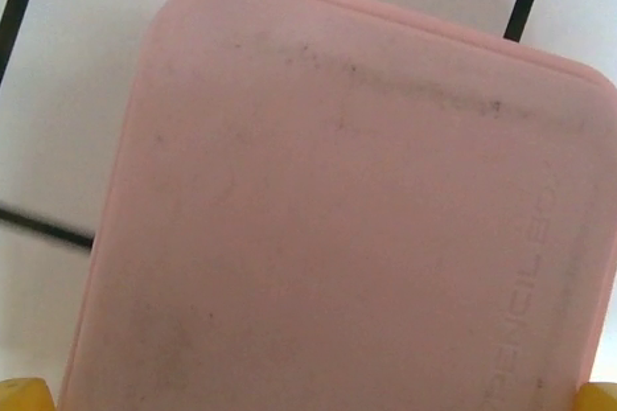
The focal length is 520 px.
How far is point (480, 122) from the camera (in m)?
0.086
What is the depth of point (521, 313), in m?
0.089
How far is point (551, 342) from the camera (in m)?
0.090
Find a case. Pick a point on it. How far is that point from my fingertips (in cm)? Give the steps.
Where the fingertips would meet: pixel (313, 407), depth ~ 9.4 cm
Case: pixel (348, 267), depth ~ 8.6 cm
Ahead = object depth - fingertip depth = 8.6 - 9.4 = -0.8 cm
Right of the fingertips ~ 0.6 cm
Down from the fingertips ~ -2.6 cm
Total distance = sqrt(ahead**2 + right**2 + down**2) = sqrt((-0.8)**2 + 0.6**2 + (-2.6)**2) = 2.8 cm
